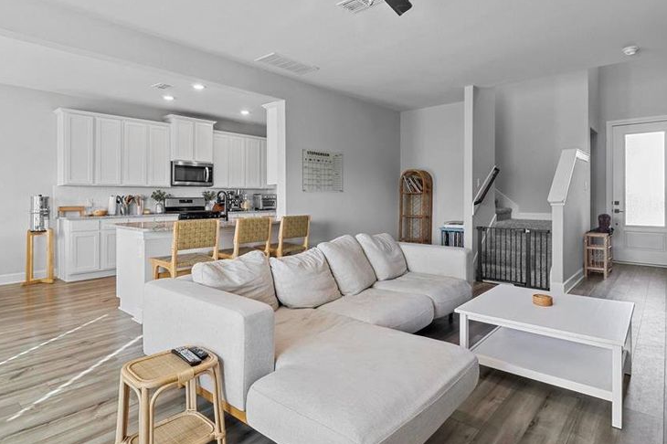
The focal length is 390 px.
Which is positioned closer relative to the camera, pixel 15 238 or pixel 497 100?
pixel 15 238

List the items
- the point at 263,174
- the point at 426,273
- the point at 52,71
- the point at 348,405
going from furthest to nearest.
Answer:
the point at 263,174 > the point at 52,71 > the point at 426,273 > the point at 348,405

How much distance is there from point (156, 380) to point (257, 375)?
1.35 ft

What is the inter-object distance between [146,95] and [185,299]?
4637 mm

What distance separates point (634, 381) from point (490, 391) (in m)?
0.96

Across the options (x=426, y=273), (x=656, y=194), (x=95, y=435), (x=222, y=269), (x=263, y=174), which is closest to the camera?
(x=95, y=435)

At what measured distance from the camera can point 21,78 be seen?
16.5 ft

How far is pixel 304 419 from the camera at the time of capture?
1.49 meters

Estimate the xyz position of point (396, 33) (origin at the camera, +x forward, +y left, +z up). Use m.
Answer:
(3.40, -0.57, 1.70)

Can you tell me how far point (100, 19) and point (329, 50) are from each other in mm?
1952

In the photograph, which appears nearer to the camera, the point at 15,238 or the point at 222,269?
the point at 222,269

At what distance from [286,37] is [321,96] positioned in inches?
67.4

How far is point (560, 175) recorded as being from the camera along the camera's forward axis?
14.6 feet

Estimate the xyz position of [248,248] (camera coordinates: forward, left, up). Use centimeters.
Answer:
(446, 94, -29)

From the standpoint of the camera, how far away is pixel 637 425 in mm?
1918

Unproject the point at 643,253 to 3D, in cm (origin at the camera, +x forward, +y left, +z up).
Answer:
(603, -503, -51)

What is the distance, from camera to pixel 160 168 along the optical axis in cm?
645

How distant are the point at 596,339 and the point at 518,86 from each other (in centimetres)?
562

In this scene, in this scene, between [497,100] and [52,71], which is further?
[497,100]

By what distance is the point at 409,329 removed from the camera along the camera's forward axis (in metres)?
2.74

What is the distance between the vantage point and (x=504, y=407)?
7.01 ft

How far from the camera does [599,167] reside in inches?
252

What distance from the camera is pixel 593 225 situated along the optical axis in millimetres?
6478
